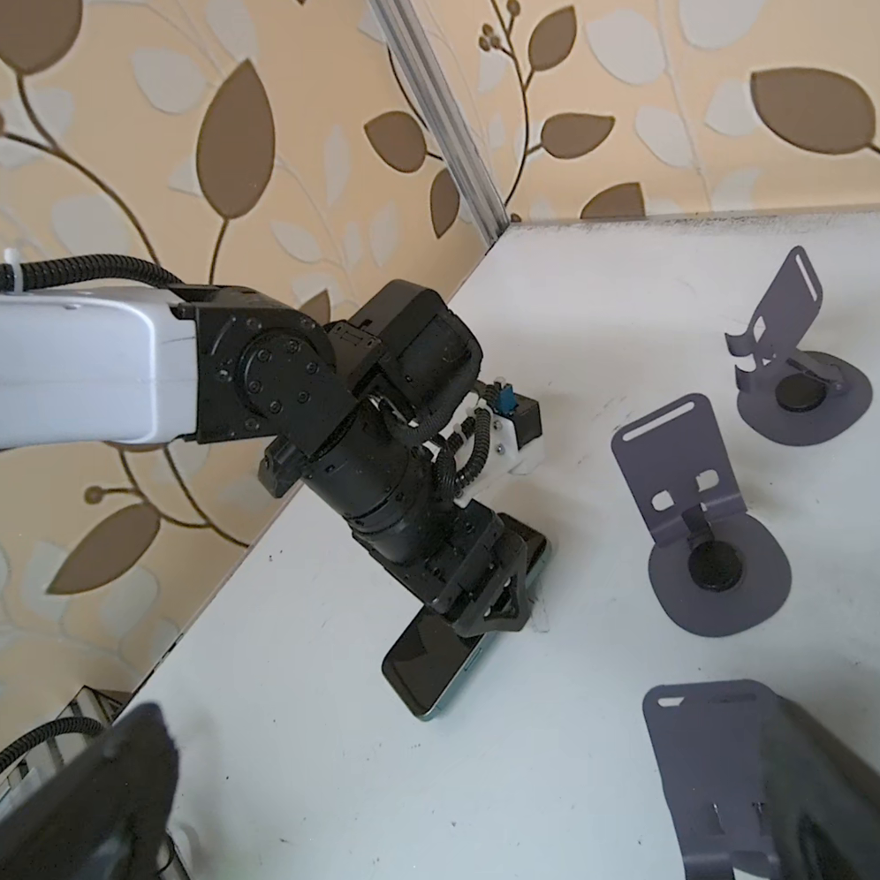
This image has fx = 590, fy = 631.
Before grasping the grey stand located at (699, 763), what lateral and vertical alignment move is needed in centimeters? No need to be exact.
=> 11 to the right and 17 down
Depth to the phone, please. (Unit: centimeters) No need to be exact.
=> 42
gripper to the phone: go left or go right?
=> left
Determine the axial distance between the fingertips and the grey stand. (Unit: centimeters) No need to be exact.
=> 11
